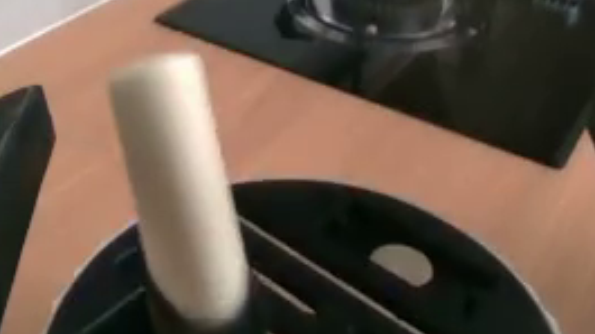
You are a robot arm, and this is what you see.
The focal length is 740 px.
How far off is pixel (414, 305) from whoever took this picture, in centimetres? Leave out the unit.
21
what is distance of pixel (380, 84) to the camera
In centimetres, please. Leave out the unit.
65
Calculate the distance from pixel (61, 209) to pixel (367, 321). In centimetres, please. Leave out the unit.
36
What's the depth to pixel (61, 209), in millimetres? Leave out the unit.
520
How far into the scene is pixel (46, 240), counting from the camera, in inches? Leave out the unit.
19
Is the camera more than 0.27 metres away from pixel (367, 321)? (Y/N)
N.
